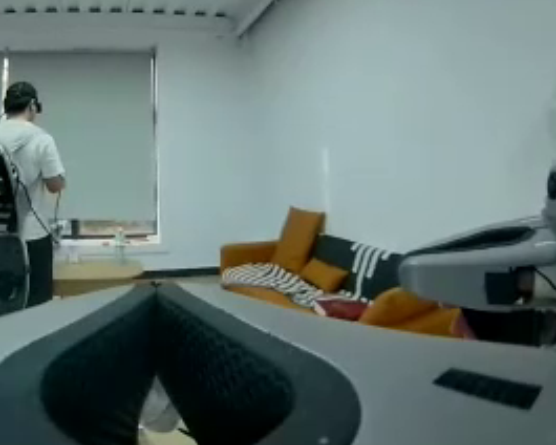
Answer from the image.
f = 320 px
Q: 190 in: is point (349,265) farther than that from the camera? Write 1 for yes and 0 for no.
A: 0
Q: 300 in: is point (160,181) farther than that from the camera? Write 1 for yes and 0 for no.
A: 0
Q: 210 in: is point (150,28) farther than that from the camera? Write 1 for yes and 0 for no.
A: 0
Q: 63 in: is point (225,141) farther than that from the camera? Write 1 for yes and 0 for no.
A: 1
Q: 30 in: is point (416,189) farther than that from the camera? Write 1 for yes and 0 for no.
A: 1
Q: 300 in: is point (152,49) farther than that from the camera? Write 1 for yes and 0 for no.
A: 0
